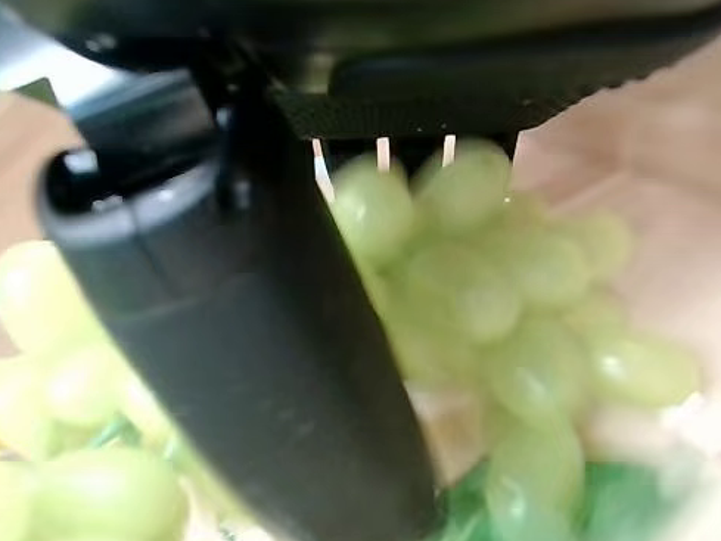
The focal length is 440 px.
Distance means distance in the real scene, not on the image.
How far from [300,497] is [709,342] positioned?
114 millimetres

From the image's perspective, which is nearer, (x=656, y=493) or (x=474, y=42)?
(x=474, y=42)

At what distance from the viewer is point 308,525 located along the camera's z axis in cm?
7.9

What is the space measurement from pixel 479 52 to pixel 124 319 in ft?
0.17

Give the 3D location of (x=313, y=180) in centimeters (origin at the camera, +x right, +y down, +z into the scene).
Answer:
(-0.6, -1.2, 6.0)

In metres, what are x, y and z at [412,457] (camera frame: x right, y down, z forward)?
(0.009, 0.034, 0.080)

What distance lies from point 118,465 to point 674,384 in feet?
0.37

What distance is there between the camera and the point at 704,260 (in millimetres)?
127

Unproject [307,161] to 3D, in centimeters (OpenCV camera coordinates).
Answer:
(-0.7, -1.5, 5.9)

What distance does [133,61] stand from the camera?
0.05 meters

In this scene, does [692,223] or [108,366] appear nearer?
[108,366]

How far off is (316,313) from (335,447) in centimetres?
2.4

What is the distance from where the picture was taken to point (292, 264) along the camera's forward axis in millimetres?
55

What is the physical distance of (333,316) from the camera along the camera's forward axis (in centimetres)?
6.1

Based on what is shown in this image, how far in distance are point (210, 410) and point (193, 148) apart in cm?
3.5

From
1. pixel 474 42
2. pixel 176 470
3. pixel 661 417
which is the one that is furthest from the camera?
pixel 661 417

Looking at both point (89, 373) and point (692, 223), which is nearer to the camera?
point (89, 373)

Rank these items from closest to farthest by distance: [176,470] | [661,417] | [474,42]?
[474,42]
[176,470]
[661,417]

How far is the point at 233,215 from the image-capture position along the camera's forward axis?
0.160 feet

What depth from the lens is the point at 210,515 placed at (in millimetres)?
81

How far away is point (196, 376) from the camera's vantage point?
0.06m

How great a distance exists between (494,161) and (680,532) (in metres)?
0.09

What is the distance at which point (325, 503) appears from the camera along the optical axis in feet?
0.25
